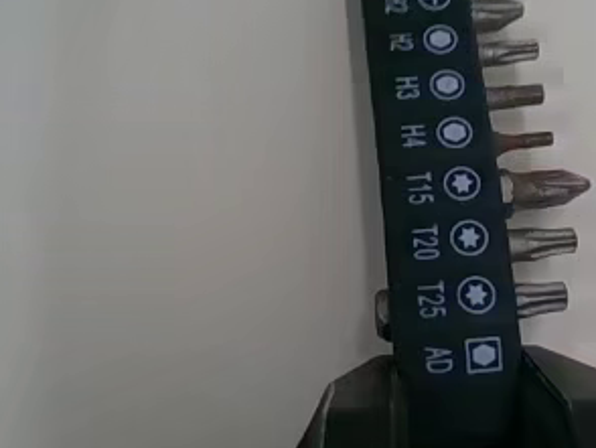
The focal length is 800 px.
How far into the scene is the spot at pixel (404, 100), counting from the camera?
approx. 9.9cm
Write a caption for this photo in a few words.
Black bit holder on a pale surface
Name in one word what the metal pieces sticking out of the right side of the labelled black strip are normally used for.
Screwdriving
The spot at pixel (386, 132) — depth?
approx. 9.8cm
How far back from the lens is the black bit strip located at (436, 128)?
approx. 9.7cm
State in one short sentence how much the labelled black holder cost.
The photo doesn't show its price, so I can't tell.
